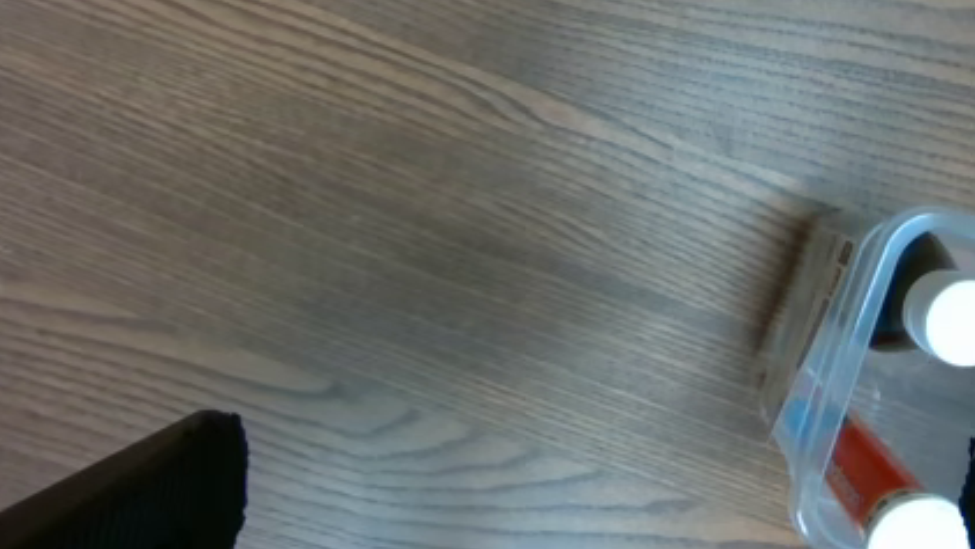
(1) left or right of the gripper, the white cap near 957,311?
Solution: right
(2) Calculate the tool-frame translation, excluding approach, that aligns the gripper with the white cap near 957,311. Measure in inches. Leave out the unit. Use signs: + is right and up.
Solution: 4.6, -2.9
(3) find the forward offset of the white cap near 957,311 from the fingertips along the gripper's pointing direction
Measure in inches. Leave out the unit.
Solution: 5.3
